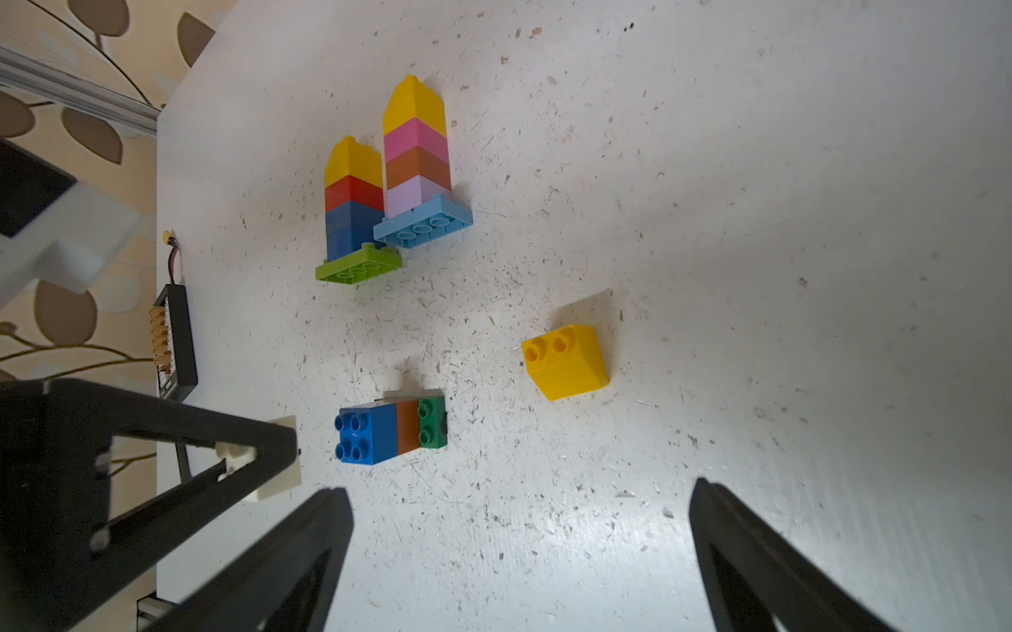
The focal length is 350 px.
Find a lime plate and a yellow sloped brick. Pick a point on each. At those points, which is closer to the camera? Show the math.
Lime plate: at (356, 267), depth: about 26.9 cm
Yellow sloped brick: at (567, 364), depth: about 17.5 cm
Compare the depths: 17.5 < 26.9
Answer: yellow sloped brick
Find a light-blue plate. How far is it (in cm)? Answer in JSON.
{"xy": [425, 224], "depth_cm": 23.9}
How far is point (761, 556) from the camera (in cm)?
6.7
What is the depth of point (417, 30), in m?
0.295
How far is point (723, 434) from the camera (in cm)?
16.5
